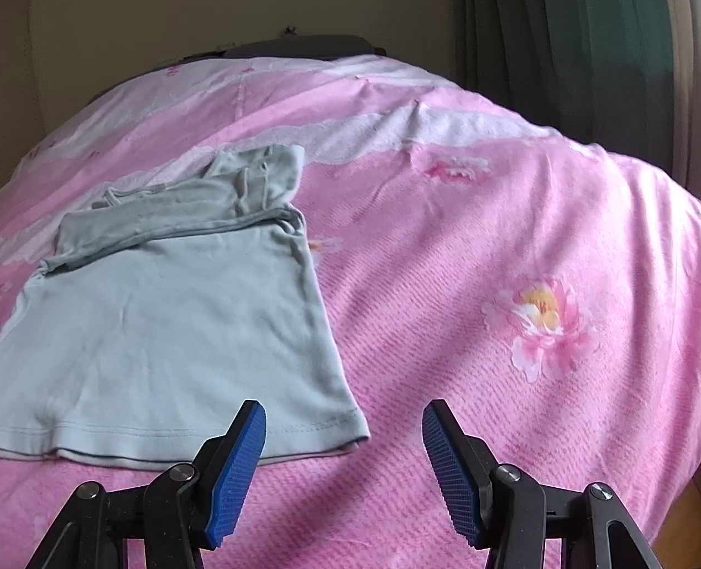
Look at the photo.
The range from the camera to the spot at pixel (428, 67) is 198.3 cm.
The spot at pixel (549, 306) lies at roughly 18.5 cm from the camera.
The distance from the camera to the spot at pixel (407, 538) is 10.9 cm.
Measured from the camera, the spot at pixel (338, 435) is 14.0 cm away.
